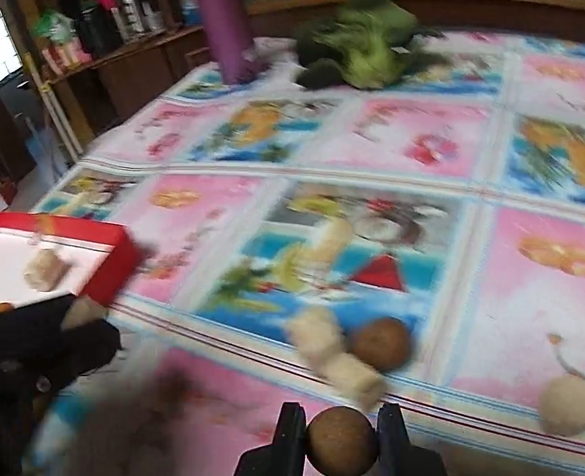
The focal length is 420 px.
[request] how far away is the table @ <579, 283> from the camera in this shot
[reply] Somewhere near 0.172 m.
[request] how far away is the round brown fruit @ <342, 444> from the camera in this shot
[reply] Somewhere near 0.096 m.
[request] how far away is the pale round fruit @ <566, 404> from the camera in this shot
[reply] Somewhere near 0.120 m.
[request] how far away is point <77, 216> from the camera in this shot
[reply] Somewhere near 0.365 m.
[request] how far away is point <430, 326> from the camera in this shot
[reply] Somewhere near 0.179 m.
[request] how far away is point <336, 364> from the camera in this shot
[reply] Somewhere near 0.157 m.
